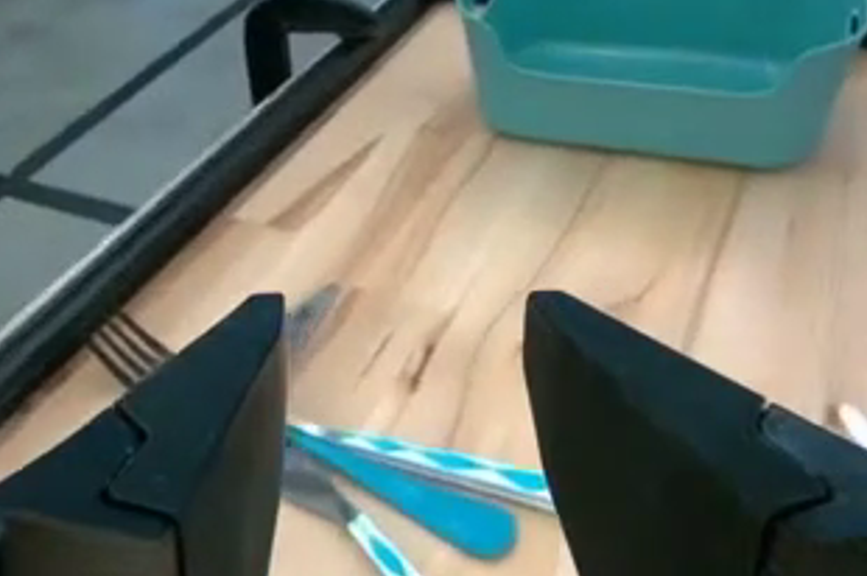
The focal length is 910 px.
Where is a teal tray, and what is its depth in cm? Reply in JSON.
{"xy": [664, 40], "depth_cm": 55.9}
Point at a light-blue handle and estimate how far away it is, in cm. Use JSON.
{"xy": [471, 521], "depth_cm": 31.3}
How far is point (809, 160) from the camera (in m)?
0.469
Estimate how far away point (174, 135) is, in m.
2.195
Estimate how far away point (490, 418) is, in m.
0.353
